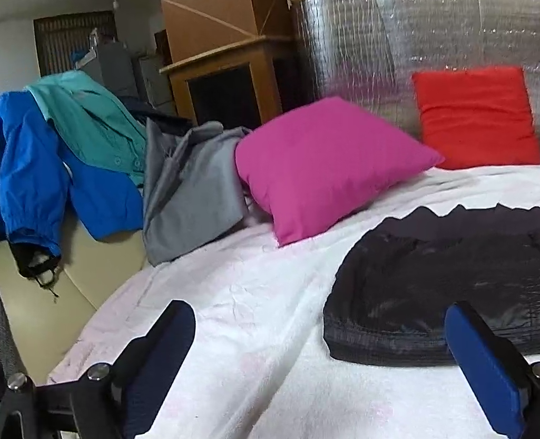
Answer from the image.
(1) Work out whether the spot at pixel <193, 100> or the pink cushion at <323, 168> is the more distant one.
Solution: The spot at pixel <193, 100>.
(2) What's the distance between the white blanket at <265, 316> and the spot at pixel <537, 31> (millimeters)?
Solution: Around 1214 millimeters.
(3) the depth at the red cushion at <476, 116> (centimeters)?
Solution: Around 82.6 centimeters.
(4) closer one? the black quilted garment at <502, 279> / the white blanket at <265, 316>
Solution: The black quilted garment.
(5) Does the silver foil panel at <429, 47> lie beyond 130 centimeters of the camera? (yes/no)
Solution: No.
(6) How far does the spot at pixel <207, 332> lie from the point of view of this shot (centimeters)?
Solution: Around 48.2 centimeters.
